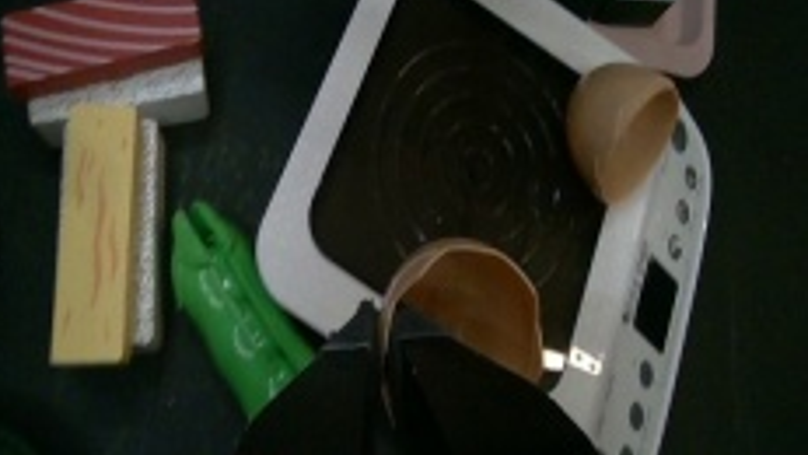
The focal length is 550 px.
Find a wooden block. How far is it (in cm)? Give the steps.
Location: (99, 201)
Edges: (62, 232), (135, 237)
Size in pixels = sqrt((135 - 62)^2 + (237 - 232)^2) = 73 px
Real size: about 2.5 cm
Distance = focal length * real size / size in pixels = 550 * 2.5 / 73 = 18.8 cm
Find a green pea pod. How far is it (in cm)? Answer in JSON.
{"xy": [215, 278], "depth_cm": 19.7}
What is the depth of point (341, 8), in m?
0.259
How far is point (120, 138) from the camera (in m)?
0.200
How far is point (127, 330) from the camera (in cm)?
19.1
